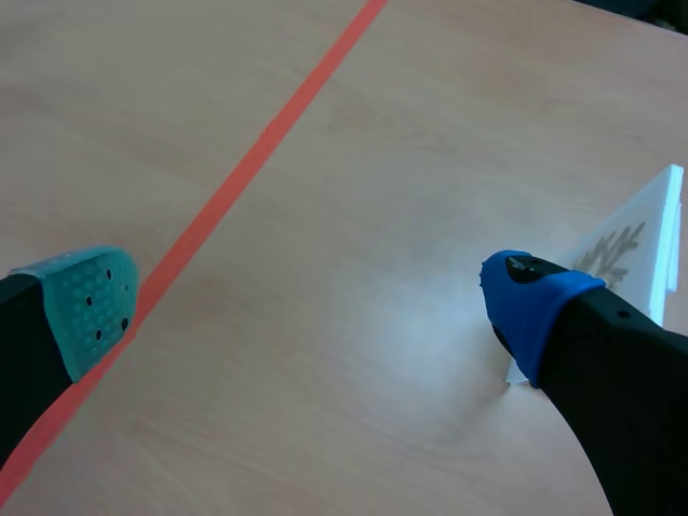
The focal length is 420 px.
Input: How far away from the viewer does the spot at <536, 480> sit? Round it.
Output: Approximately 11 in.
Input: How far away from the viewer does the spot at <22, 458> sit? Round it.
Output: Approximately 11 in.
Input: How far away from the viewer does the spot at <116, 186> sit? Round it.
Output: Approximately 15 in.
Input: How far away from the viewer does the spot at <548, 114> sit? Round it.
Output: Approximately 17 in.
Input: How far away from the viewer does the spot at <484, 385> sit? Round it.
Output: Approximately 12 in.
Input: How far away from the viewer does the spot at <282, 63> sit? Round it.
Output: Approximately 18 in.
